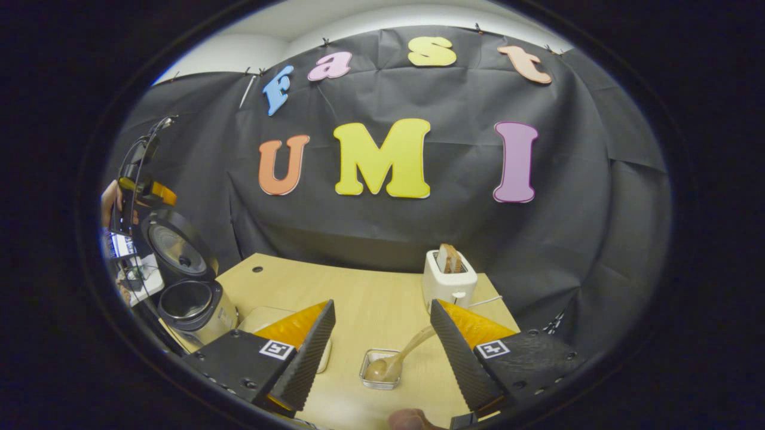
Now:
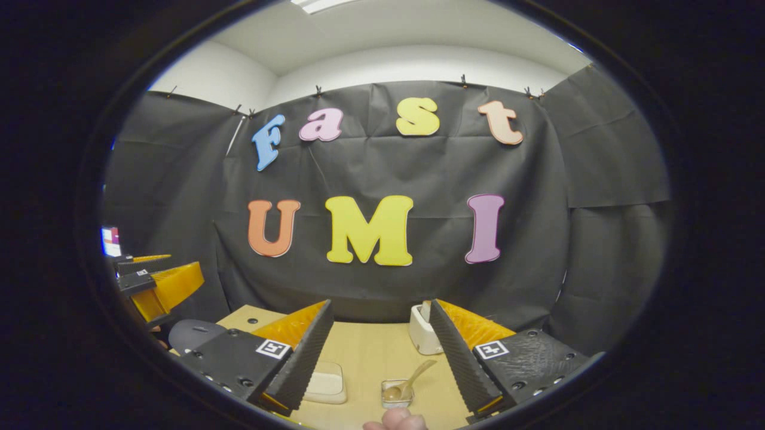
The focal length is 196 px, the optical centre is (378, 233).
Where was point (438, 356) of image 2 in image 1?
hidden
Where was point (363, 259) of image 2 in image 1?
[374, 190]
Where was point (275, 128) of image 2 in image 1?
[284, 77]
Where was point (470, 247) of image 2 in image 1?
[499, 181]
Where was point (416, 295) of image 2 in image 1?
[434, 237]
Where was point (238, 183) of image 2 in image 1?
[249, 130]
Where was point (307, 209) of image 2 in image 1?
[316, 142]
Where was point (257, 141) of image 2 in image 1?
[267, 91]
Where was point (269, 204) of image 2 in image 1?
[279, 143]
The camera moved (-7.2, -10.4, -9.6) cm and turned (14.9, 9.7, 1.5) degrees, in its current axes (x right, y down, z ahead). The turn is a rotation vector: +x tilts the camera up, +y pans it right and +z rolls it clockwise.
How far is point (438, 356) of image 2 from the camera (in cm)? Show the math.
In image 1: hidden, so can't triangulate
Estimated depth ≈ 52.3 cm
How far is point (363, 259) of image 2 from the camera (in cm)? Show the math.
In image 1: (374, 190)
Lens distortion: small
With the camera's turn undone = (374, 190) rotated by (-14.9, -9.7, -1.5) degrees = (340, 242)
Parallax in x = 340 - 363 = -23 px
Pixels from centre = 340 - 378 = -38 px
Depth = (focal length · move right - pixels from centre · move ahead) / parallax = (196 · (-7.2) - (-38) · (-9.6)) / (-23) = (-1411.2 - 364.8) / (-23) = -1776 / (-23) = 77.2 cm
